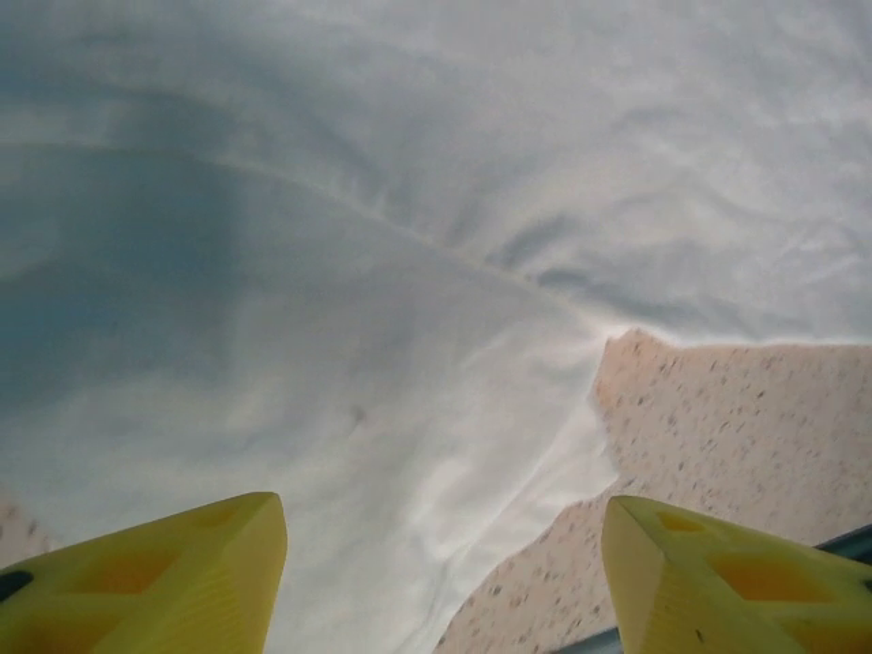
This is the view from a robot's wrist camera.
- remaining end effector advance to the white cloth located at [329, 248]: 7 centimeters.
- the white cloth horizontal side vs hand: Left.
